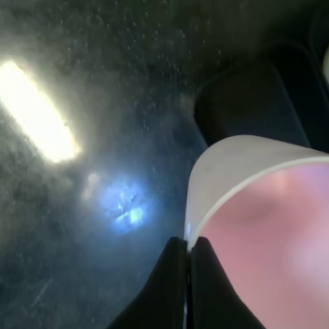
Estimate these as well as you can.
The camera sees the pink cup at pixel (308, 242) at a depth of 12.5 centimeters.
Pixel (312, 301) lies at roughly 11.2 centimeters from the camera.
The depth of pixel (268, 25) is 23.4 centimeters.
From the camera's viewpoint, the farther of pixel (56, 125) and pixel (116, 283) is pixel (116, 283).
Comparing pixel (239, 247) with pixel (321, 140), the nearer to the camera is pixel (239, 247).
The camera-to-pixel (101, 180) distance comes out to 25.4 centimeters.
